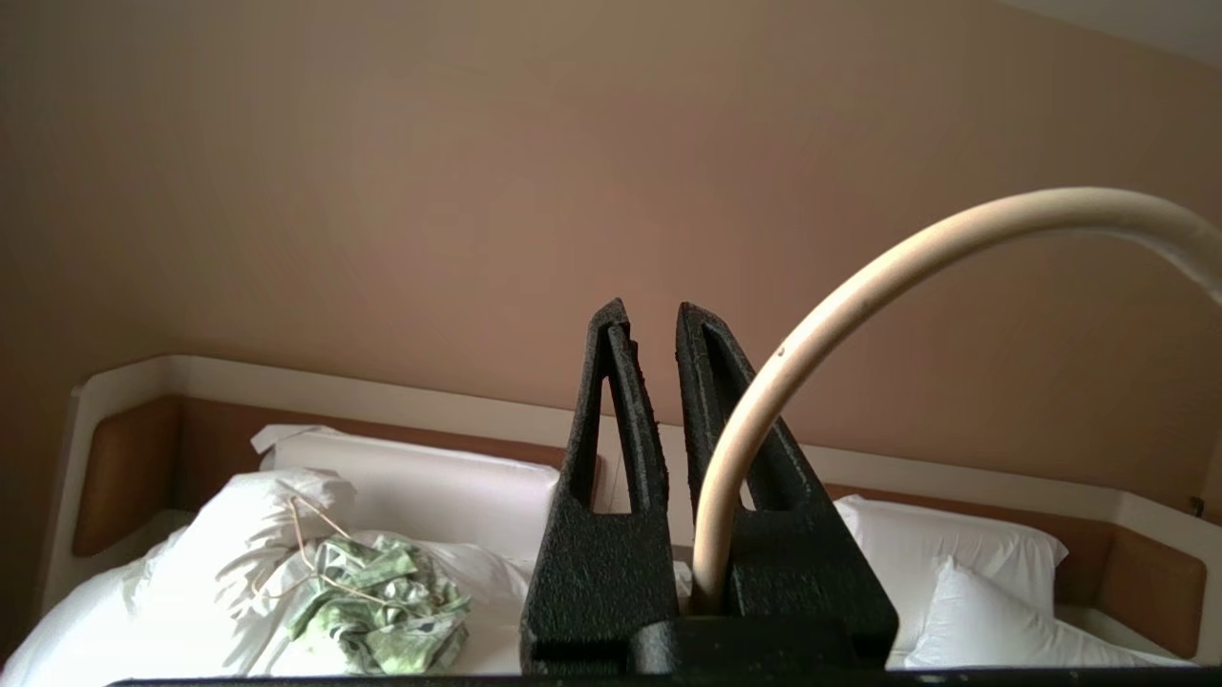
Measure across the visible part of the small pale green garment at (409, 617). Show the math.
Physical size ≈ 26.0 cm
Endpoints: (311, 583), (466, 638)
Size in pixels = √((466 - 311)² + (638 - 583)²) = 164 px
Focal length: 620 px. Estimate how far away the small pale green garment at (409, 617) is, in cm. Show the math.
Depth = focal length · physical size / size in pixels = 620 · 26.0 / 164 = 98.3 cm
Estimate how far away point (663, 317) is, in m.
1.665
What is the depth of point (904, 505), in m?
1.847
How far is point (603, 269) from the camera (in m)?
1.631
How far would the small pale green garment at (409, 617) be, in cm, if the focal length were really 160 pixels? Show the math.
Depth = focal length · physical size / size in pixels = 160 · 26.0 / 164 = 25.4 cm
